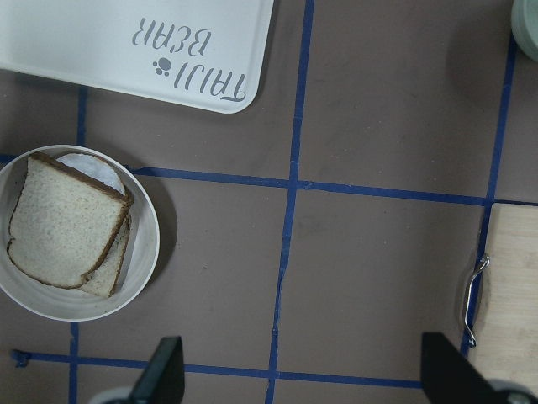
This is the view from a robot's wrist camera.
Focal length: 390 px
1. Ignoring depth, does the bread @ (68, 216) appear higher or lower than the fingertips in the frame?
Higher
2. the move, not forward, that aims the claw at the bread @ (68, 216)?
Left: 8.9 inches and up: 0.6 inches
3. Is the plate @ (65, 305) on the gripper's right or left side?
Left
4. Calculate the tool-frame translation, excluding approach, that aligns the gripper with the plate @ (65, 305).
Left: 9.9 inches and down: 3.7 inches
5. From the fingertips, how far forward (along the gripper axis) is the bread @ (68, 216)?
10.0 inches
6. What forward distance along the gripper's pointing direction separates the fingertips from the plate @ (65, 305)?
11.2 inches
